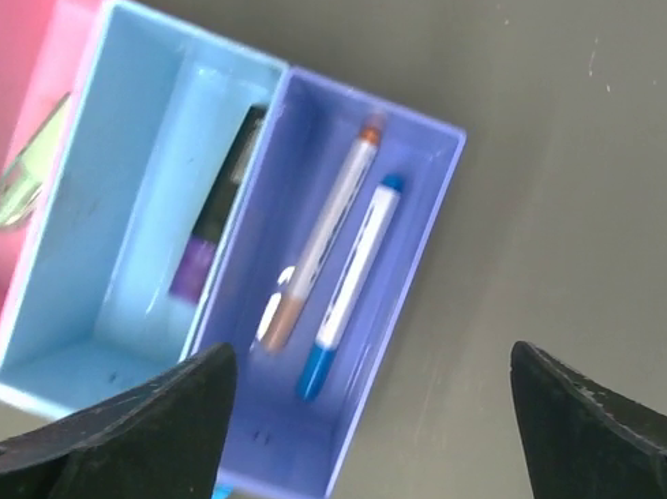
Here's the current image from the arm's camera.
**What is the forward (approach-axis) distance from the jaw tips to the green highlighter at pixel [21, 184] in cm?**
13.3

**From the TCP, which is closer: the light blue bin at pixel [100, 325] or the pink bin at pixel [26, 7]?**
light blue bin

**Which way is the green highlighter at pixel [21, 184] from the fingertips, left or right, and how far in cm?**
18.4 left

